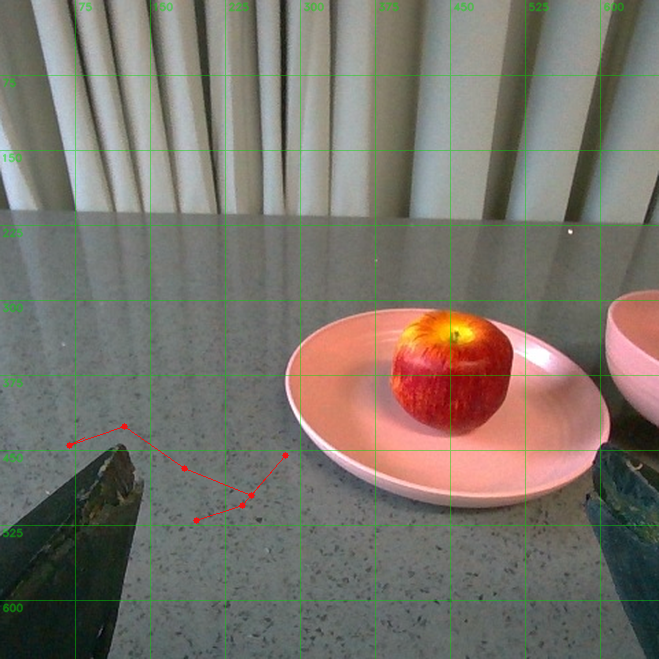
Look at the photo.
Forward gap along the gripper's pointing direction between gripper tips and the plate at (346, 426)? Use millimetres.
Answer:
190 millimetres
